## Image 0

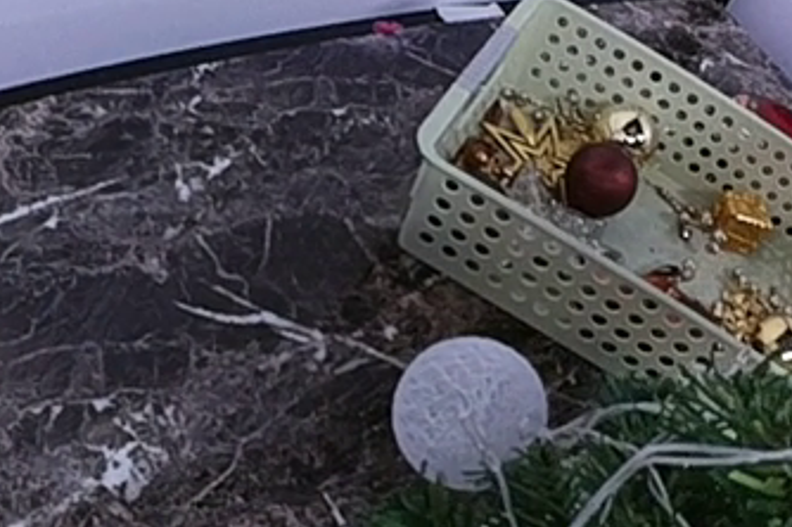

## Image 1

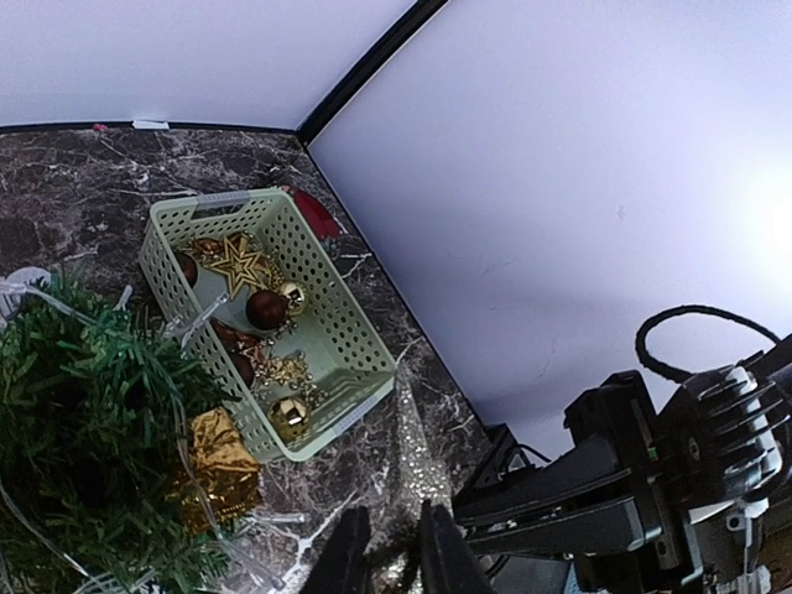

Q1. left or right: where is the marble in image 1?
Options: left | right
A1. left

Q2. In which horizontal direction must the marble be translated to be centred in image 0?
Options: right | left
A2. right

